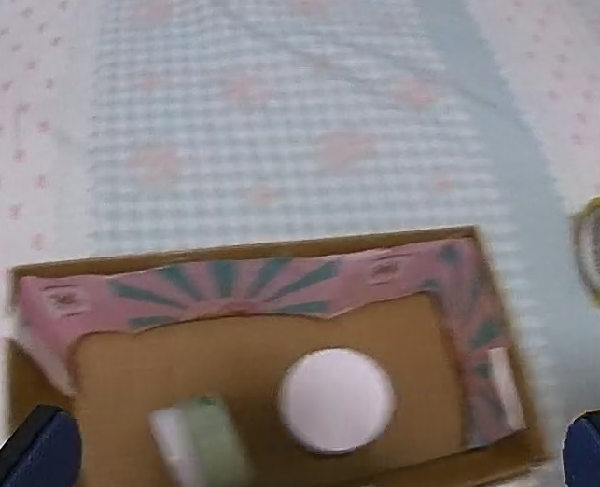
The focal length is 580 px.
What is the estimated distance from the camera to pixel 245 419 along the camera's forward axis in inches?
15.31

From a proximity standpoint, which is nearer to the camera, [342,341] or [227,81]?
[342,341]

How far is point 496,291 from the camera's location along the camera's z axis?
363mm

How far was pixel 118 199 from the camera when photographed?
1.528 ft

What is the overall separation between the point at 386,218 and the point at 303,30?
24.0 cm

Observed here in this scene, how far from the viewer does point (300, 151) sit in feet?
1.68

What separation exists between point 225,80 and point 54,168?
18.3 cm

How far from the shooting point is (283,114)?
52.8cm

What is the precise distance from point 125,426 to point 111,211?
0.18 meters

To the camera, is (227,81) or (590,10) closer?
(227,81)

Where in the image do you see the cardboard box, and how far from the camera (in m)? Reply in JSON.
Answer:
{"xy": [503, 425], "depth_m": 0.353}

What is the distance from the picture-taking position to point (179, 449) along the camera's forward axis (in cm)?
31.5

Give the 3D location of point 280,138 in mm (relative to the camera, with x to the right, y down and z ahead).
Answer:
(-18, -95, 514)

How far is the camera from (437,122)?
546 mm

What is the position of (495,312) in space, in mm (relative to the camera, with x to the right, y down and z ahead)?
(129, 45, 364)

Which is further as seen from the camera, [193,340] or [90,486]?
[193,340]

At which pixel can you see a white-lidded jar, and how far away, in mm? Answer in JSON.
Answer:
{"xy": [337, 402], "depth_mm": 354}

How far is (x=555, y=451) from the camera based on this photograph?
1.326 ft

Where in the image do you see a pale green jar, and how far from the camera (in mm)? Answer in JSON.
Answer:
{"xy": [206, 449], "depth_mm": 319}

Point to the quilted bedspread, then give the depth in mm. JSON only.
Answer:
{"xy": [288, 127], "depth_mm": 522}

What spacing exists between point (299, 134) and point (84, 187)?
0.20 metres
